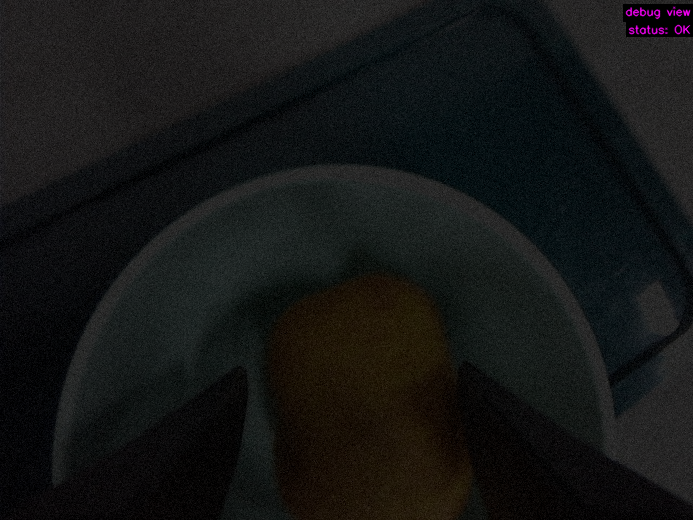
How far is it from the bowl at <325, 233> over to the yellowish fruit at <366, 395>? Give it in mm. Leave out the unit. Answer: 52
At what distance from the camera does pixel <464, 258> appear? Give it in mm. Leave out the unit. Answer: 136
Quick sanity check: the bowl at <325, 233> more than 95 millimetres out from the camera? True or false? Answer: True.
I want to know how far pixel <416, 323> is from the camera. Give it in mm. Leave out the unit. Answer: 127
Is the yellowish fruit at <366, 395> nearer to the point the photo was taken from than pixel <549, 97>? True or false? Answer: True.
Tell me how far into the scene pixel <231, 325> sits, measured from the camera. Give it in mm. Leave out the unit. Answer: 159
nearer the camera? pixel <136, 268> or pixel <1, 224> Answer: pixel <136, 268>
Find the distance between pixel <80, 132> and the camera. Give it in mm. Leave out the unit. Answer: 164
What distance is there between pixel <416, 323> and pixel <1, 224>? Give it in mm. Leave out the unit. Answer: 132
